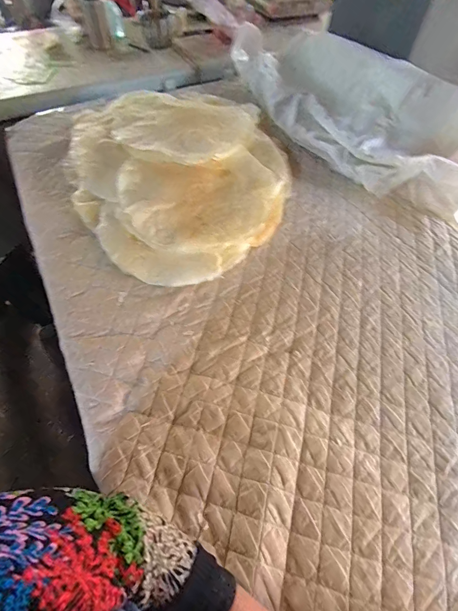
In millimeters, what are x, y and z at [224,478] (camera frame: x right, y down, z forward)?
(-8, 264, 478)

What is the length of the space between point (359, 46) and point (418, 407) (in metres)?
1.109

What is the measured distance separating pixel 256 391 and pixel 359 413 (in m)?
0.183

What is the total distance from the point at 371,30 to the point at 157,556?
1326mm

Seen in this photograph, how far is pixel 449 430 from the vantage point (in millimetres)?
536

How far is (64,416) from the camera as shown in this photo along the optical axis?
49.33 inches

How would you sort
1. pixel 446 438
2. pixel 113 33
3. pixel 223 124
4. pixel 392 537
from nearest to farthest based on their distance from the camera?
pixel 392 537 < pixel 446 438 < pixel 223 124 < pixel 113 33

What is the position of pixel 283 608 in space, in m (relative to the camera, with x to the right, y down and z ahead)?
(0.071, 0.391, 0.404)

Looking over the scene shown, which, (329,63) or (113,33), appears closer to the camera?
(329,63)

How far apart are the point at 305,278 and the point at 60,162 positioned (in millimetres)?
752

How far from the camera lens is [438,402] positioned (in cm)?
56.3

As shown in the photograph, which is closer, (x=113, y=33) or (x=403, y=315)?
(x=403, y=315)

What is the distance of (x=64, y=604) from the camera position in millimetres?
195

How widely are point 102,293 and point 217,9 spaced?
4.615 ft

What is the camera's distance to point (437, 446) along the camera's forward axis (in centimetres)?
52.1

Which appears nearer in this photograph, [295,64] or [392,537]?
[392,537]

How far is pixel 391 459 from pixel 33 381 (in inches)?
53.19

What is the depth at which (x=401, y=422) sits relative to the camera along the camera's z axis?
542mm

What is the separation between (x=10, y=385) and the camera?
131.7 centimetres

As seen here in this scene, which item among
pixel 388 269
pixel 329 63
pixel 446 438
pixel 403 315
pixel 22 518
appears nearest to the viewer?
pixel 22 518

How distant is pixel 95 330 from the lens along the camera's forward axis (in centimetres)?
61.2

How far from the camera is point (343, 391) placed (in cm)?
56.8

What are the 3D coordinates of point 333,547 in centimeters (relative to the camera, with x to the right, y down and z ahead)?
(14.6, 33.8, 43.7)
